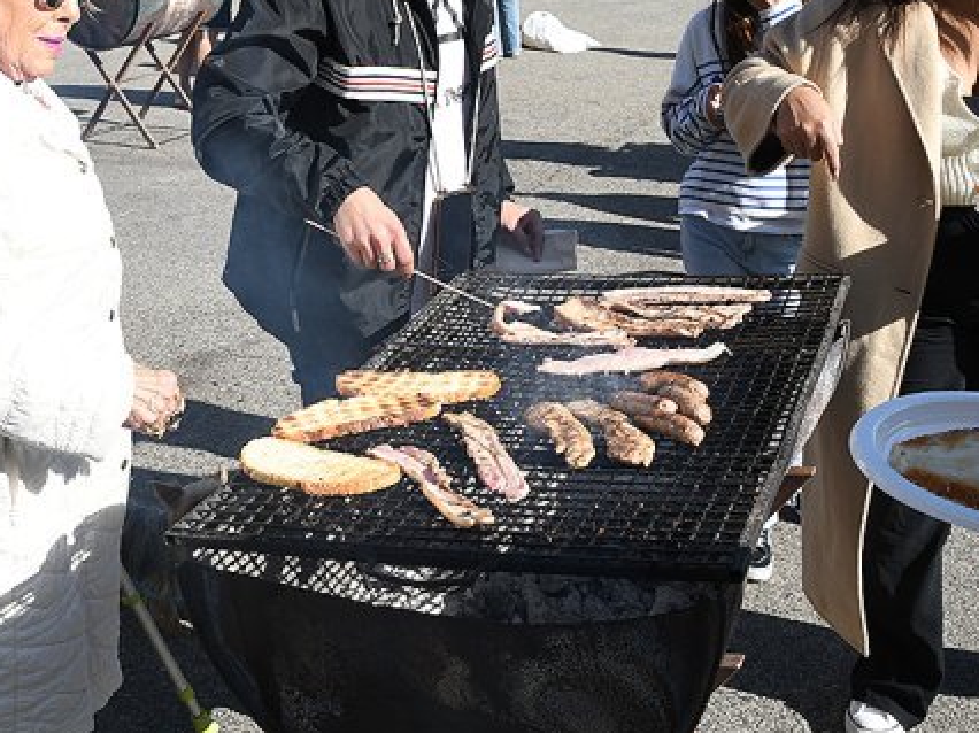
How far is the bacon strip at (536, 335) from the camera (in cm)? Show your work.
Endpoints: (489, 323), (633, 340)
Physical span ~ 31.6 cm
Apparent span = sqrt((633 - 489)**2 + (340 - 323)**2) = 145 px
Focal length ~ 1450 px
Depth = focal length * physical span / apparent span = 1450 * 31.6 / 145 = 316.0 cm
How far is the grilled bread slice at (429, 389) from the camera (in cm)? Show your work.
Endpoints: (336, 389), (500, 386)
Physical span ~ 31.8 cm
Apparent span = sqrt((500 - 336)**2 + (389 - 386)**2) = 164 px
Depth = focal length * physical span / apparent span = 1450 * 31.8 / 164 = 281.2 cm
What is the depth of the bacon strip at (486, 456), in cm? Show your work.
Endpoints: (455, 412), (517, 502)
Physical span ~ 18.6 cm
Apparent span = sqrt((517 - 455)**2 + (502 - 412)**2) = 109 px
Depth = focal length * physical span / apparent span = 1450 * 18.6 / 109 = 247.4 cm
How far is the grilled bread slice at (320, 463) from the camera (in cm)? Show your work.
Endpoints: (241, 450), (398, 483)
Physical span ~ 26.4 cm
Apparent span = sqrt((398 - 241)**2 + (483 - 450)**2) = 160 px
Depth = focal length * physical span / apparent span = 1450 * 26.4 / 160 = 239.2 cm
